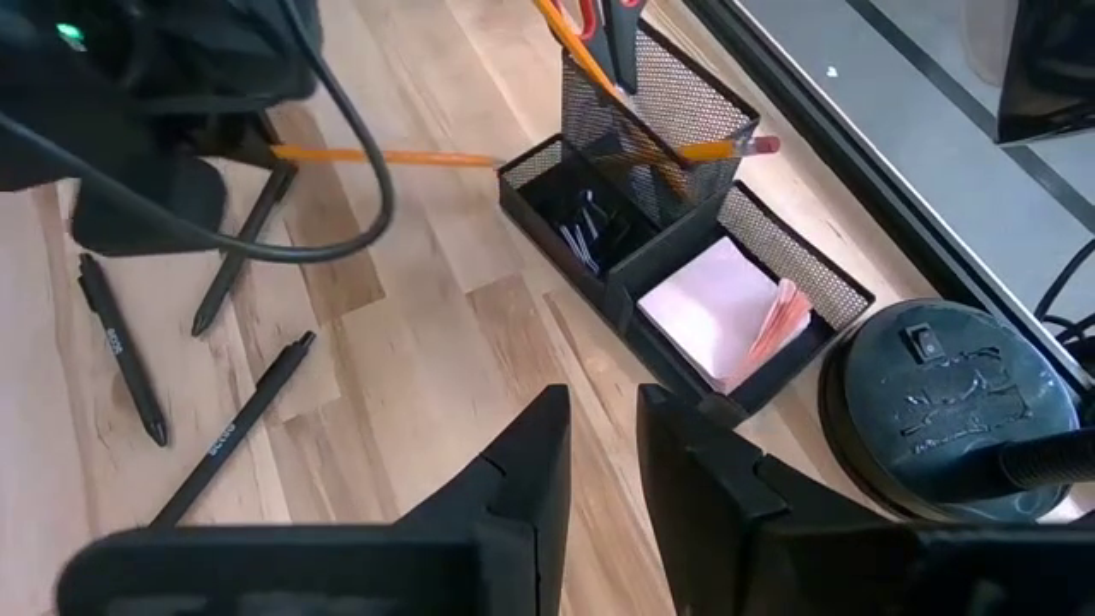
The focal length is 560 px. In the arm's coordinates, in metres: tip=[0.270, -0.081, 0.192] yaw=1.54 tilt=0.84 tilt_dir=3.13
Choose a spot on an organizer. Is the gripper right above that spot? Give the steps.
Organizer: pixel (553, 171)
Where the gripper would land: (586, 525)
Gap right in the image ≈ -0.018 m
Gap up in the image ≈ 0.215 m
Image right, in the arm's axes = (cos(yaw), sin(yaw)) = (cos(1.54), sin(1.54)) = (0.031, 1.000)
Image up, in the arm's axes = (-sin(yaw), cos(yaw)) = (-1.000, 0.031)
Move = gap right × image right + gap up × image up = -0.018 × (0.031, 1.000) + 0.215 × (-1.000, 0.031) = (-0.216, -0.011) m
New position = tip + move = (0.270, -0.081) + (-0.216, -0.011) = (0.054, -0.092) m
Distance to move = √((-0.216)² + (-0.011)²) = 0.216 m
Lined up (within 0.02 m)? 0.216 ≥ 0.02, so no
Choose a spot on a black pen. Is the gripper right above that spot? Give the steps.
Black pen: pixel (93, 279)
Where the gripper would land: (586, 525)
Gap right in the image ≈ -0.297 m
Gap up in the image ≈ 0.137 m
Image right, in the arm's axes = (cos(yaw), sin(yaw)) = (cos(1.54), sin(1.54)) = (0.031, 1.000)
Image up, in the arm's axes = (-sin(yaw), cos(yaw)) = (-1.000, 0.031)
Move = gap right × image right + gap up × image up = -0.297 × (0.031, 1.000) + 0.137 × (-1.000, 0.031) = (-0.146, -0.293) m
New position = tip + move = (0.270, -0.081) + (-0.146, -0.293) = (0.124, -0.374) m
Distance to move = √((-0.146)² + (-0.293)²) = 0.327 m
Lined up (within 0.02 m)? 0.327 ≥ 0.02, so no
